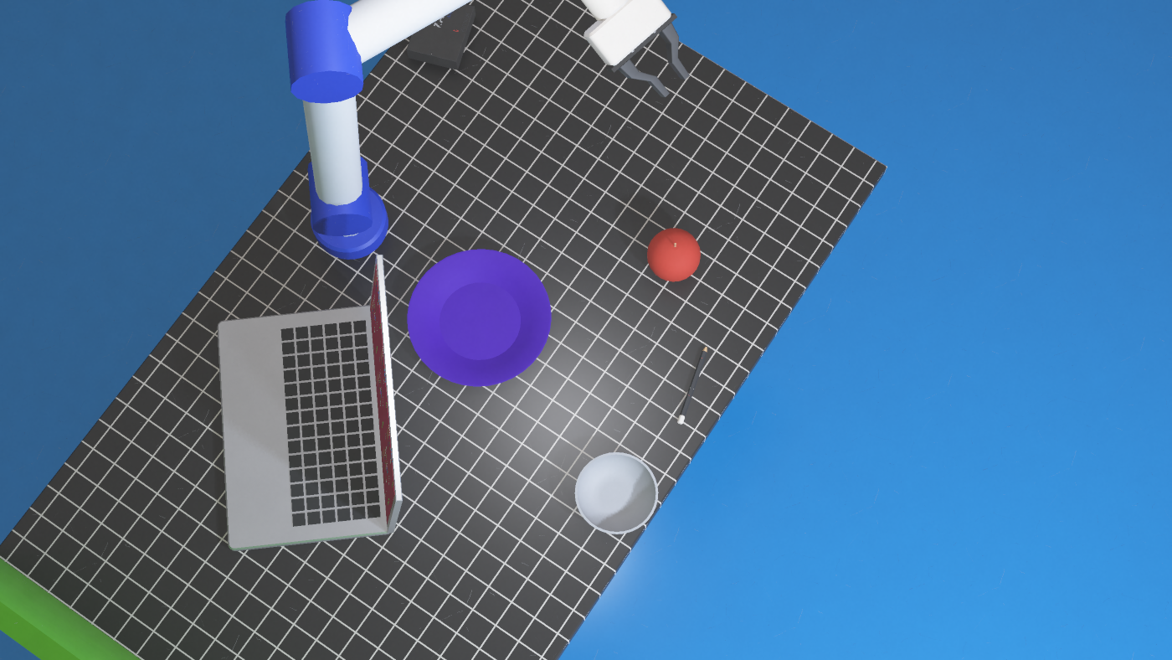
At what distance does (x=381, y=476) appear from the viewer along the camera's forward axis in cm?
215.7

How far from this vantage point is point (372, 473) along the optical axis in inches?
84.94

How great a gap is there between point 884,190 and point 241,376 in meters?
1.305

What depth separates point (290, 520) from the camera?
214.0 cm

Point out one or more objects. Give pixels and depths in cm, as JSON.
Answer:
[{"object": "pencil", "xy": [692, 386], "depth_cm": 219.6}, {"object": "box", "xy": [444, 38], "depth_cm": 232.4}]

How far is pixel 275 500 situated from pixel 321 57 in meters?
0.649

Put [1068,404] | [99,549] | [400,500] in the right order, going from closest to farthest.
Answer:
[400,500]
[99,549]
[1068,404]

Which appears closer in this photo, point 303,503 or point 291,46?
point 291,46

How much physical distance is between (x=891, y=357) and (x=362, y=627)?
1.182m

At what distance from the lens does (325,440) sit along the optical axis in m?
2.170

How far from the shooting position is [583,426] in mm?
2188

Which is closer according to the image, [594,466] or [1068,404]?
[594,466]

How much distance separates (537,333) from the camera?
2.209 meters

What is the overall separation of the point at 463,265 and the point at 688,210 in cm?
31.2

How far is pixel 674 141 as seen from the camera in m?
2.307

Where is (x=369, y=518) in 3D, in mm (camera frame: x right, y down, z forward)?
(-274, 239, 2141)

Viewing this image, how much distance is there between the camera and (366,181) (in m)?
2.163

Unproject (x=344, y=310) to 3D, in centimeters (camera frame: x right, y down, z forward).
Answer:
(-31.8, -2.6, 222.3)
